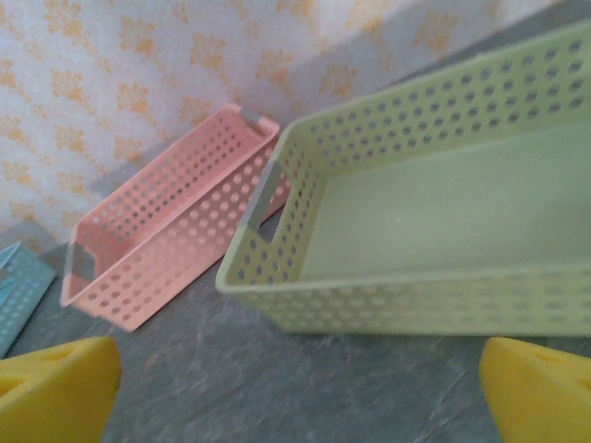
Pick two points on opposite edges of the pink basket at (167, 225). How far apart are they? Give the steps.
True size ≈ 27.3 cm
Opposite edges: (73, 304), (277, 132)
Apparent size = √((277 − 73)² + (304 − 132)²) = 267 px
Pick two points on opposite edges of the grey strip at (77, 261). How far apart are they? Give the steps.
True size ≈ 3.0 cm
Opposite edges: (67, 260), (93, 263)
Apparent size = √((93 − 67)² + (263 − 260)²) = 26 px
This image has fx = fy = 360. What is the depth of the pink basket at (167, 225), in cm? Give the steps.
Depth = focal length × true size ÷ apparent size = 360 × 27.3 ÷ 267 = 36.8 cm
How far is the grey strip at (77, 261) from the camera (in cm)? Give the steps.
Depth = focal length × true size ÷ apparent size = 360 × 3.0 ÷ 26 = 41.5 cm
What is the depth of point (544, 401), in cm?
7.1
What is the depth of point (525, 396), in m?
0.08
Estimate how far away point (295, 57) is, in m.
0.51
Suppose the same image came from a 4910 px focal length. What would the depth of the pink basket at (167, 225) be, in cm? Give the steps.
Depth = focal length × true size ÷ apparent size = 4910 × 27.3 ÷ 267 = 502.0 cm
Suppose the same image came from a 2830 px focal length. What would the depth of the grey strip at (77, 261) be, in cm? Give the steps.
Depth = focal length × true size ÷ apparent size = 2830 × 3.0 ÷ 26 = 326.5 cm
